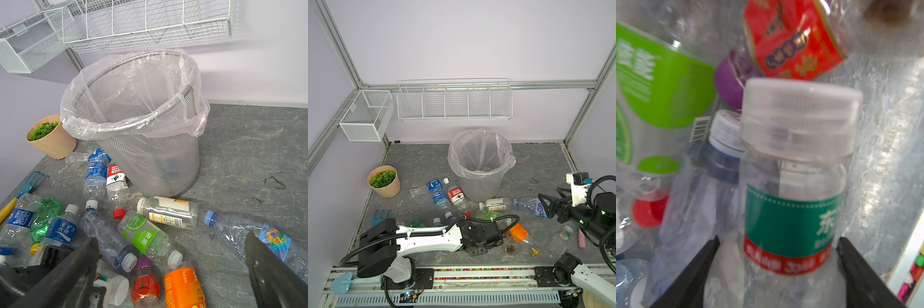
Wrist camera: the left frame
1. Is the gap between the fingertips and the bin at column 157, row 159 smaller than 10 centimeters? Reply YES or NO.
NO
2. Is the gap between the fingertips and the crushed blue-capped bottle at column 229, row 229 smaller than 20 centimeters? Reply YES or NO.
NO
